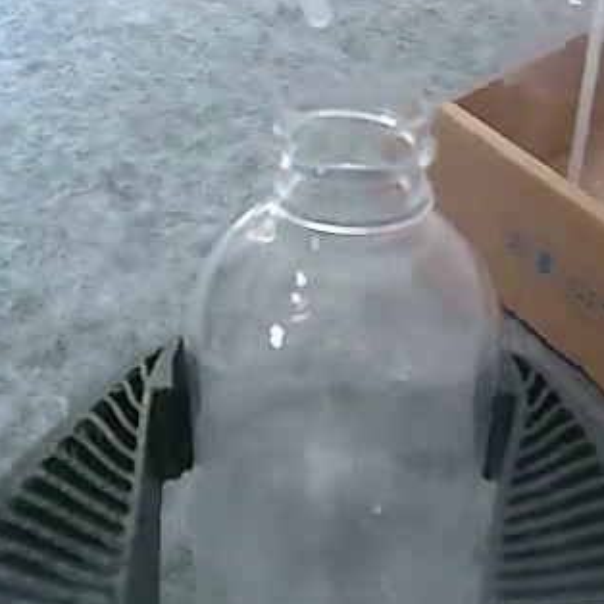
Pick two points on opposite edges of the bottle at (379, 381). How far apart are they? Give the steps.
Actual span ≈ 4.1 cm
Edges: (195, 381), (493, 381)
Apparent span = 493 − 195 = 298 px
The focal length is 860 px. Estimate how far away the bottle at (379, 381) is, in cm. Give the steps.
Depth = focal length × actual span / apparent span = 860 × 4.1 / 298 = 11.8 cm
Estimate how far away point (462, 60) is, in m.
0.370
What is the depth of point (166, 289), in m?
0.267
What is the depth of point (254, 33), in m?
0.380
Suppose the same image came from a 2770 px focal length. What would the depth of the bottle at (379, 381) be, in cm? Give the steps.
Depth = focal length × actual span / apparent span = 2770 × 4.1 / 298 = 38.1 cm
